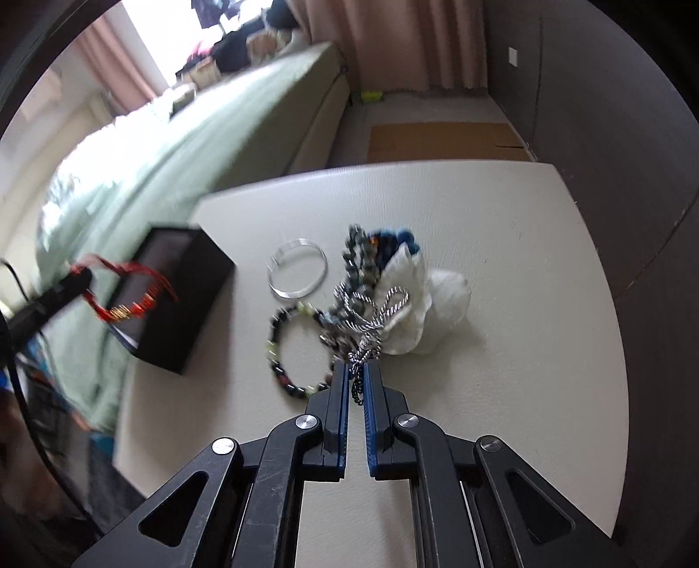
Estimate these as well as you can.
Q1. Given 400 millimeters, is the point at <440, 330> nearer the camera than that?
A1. yep

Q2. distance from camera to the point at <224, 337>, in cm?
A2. In this image, the depth of the point at <224, 337> is roughly 20.5 centimeters.

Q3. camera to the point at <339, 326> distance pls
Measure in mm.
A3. The point at <339, 326> lies at roughly 151 millimeters from the camera.

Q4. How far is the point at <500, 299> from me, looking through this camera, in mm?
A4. From the lens, the point at <500, 299> is about 161 millimeters away.

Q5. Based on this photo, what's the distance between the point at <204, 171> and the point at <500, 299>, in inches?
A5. The distance separating the point at <204, 171> and the point at <500, 299> is roughly 18.8 inches.

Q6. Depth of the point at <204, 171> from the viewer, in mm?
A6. The distance between the lens and the point at <204, 171> is 382 millimeters.

